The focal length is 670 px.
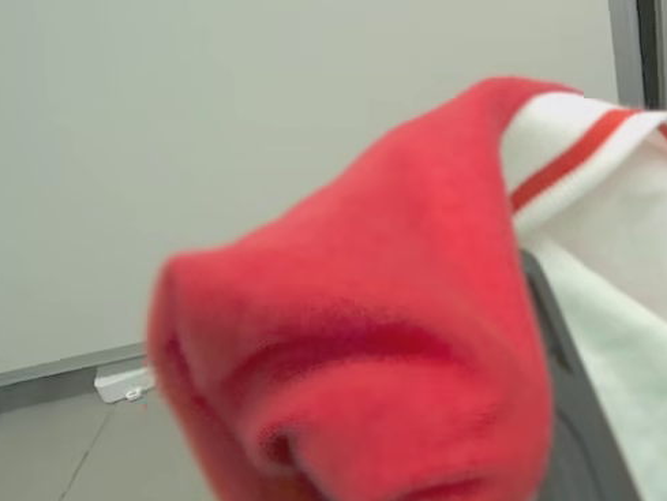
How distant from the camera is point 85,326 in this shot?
3.232 feet

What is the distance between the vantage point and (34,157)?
853mm

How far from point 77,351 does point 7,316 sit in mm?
96

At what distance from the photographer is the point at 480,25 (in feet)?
2.316

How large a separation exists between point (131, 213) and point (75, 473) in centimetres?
33.9

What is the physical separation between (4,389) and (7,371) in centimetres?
13.2

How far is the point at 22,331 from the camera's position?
99.9 cm

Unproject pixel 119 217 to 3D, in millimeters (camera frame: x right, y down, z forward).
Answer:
(-253, -41, 885)

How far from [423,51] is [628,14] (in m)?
0.232

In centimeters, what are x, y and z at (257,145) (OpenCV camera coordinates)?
(-8.6, -12.3, 81.4)

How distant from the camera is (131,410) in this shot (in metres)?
1.004

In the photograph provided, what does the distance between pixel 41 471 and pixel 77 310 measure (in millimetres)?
211

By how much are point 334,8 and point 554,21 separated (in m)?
0.238

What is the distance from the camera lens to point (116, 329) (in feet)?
3.227

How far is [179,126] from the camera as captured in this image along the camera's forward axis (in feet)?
2.660

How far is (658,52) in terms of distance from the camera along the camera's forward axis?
2.302 ft

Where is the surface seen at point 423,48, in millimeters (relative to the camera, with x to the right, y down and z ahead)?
(97, -223, 727)

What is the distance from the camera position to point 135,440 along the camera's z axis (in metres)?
0.950
